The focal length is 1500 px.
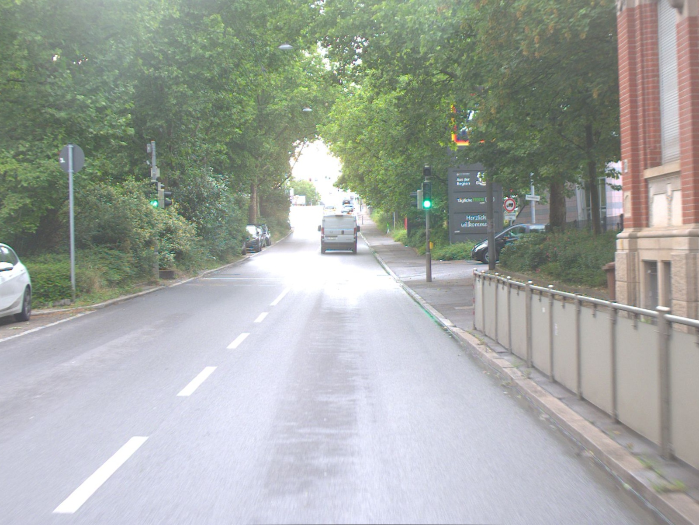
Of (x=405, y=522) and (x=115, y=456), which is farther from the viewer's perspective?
(x=115, y=456)

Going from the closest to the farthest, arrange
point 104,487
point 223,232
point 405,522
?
point 405,522 < point 104,487 < point 223,232

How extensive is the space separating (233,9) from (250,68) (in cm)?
316

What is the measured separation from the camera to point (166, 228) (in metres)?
40.0

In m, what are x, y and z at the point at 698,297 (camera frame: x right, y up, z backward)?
(4.14, -0.41, -17.71)

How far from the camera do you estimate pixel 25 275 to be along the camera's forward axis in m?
25.7

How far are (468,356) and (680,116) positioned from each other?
4898 mm

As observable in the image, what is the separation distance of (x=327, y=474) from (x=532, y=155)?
33756 millimetres

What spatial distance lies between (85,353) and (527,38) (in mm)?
11749

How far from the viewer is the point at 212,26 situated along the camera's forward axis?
51423mm

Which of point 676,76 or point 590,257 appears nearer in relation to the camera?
point 676,76

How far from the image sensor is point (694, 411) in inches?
335

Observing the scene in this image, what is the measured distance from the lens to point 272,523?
7942 millimetres

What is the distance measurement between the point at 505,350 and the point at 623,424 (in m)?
7.55

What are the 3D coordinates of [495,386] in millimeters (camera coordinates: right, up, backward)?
(1458, -1227, -14975)

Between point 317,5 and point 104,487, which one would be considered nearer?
point 104,487

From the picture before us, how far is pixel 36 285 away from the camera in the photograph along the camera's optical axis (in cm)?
2647

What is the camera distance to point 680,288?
65.0 feet

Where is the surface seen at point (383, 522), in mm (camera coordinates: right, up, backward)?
(180, -1377, -7998)

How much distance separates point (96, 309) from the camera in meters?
28.4

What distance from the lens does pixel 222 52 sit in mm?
48874

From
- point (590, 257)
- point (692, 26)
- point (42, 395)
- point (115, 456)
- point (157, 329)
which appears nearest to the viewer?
point (115, 456)

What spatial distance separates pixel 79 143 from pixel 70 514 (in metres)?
23.8
